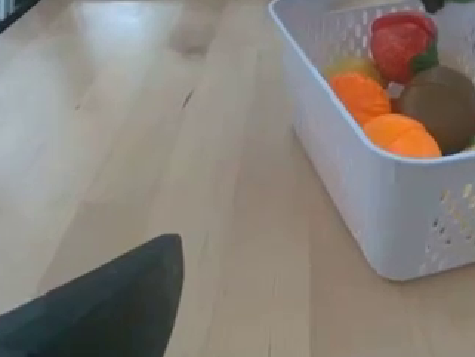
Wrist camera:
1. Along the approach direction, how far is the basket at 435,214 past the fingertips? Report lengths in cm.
9.6
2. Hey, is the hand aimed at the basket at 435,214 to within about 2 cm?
No.
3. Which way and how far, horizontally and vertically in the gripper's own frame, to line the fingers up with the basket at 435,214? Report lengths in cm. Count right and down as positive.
[4.6, 2.9]
